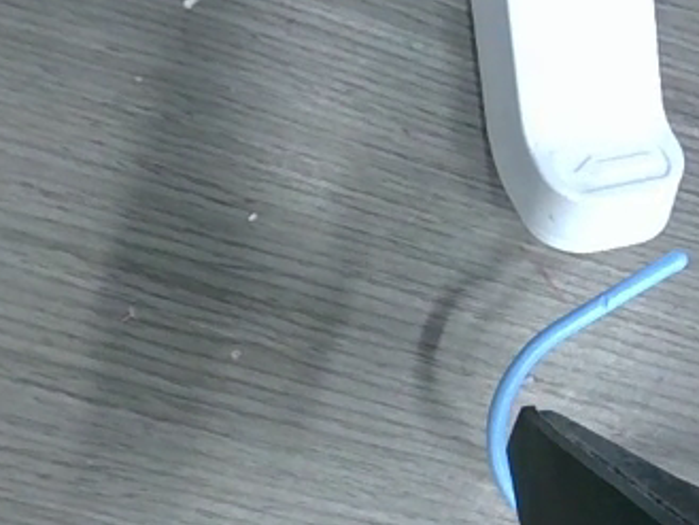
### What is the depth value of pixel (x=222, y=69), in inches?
Approximately 7.5 in.

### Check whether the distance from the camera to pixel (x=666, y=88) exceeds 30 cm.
No.

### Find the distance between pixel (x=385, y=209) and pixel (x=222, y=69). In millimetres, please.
Approximately 46 mm.

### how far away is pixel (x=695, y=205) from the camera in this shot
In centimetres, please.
Approximately 21.2 cm.

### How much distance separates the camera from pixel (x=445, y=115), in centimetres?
Approximately 20.0 cm.

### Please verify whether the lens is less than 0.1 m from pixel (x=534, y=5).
No.

